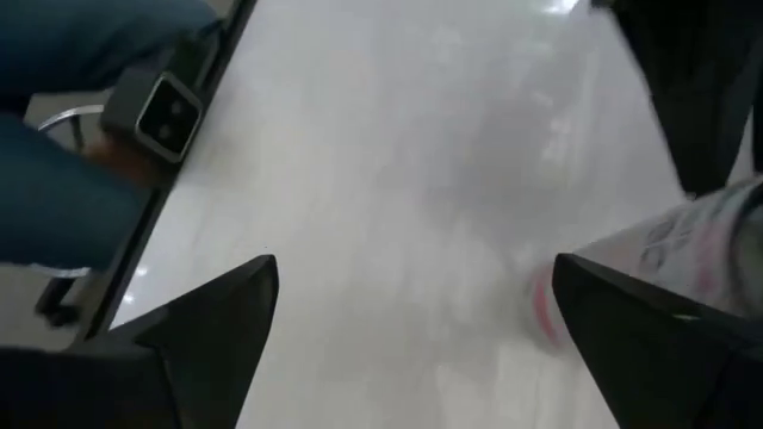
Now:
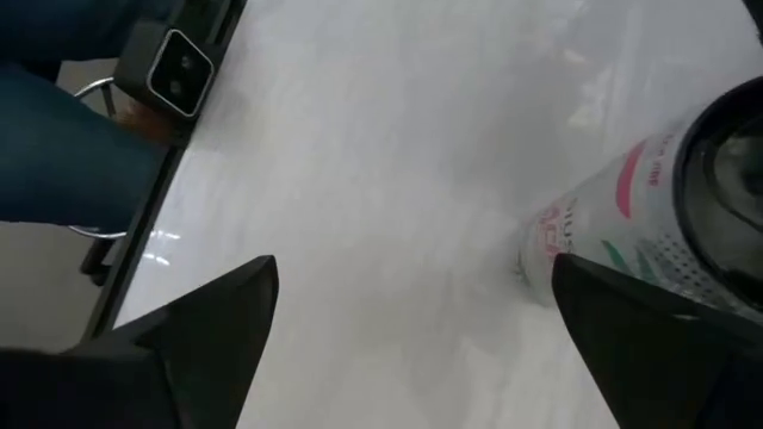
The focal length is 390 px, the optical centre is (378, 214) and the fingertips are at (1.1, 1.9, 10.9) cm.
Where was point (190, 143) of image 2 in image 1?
[175, 185]
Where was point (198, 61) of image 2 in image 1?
[186, 108]
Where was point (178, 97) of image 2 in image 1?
[166, 140]
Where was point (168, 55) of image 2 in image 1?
[157, 101]
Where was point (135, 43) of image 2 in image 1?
[124, 89]
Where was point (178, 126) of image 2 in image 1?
[163, 170]
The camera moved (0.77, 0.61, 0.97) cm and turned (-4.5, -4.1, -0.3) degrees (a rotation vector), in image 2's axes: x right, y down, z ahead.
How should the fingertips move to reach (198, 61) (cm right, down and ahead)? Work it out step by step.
Same point in image 1: (186, 108)
Lens distortion: small
Corrected for the turn = (186, 108) rotated by (4.5, 4.1, 0.3) degrees = (216, 77)
Parallax in x = 216 - 198 = 18 px
Pixels from centre = 216 - 378 = -162 px
Depth = (focal length * move right - pixels from centre * move ahead) / parallax = (390 * 0.77 - (-162) * 0.97) / 18 = (300.3 - (-157.14)) / 18 = 457.44 / 18 = 25.4 cm
Right of the camera ~ -11.8 cm
Down from the camera ~ -10.1 cm
Offset = (right, down, depth) - fingertips = (-11.8, -10.1, 25.4) - (1.1, 1.9, 10.9) = (-12.9, -12.0, 14.5) cm
Would the fingertips close on that exact spot? no
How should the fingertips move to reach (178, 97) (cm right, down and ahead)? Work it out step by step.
Same point in image 1: (166, 140)
Lens distortion: small
Corrected for the turn = (166, 140) rotated by (4.5, 4.1, 0.3) degrees = (198, 110)
Parallax in x = 198 - 178 = 20 px
Pixels from centre = 198 - 378 = -180 px
Depth = (focal length * move right - pixels from centre * move ahead) / parallax = (390 * 0.77 - (-180) * 0.97) / 20 = (300.3 - (-174.6)) / 20 = 474.9 / 20 = 23.7 cm
Right of the camera ~ -12.2 cm
Down from the camera ~ -7.3 cm
Offset = (right, down, depth) - fingertips = (-12.2, -7.3, 23.7) - (1.1, 1.9, 10.9) = (-13.3, -9.2, 12.8) cm
Would the fingertips close on that exact spot? no
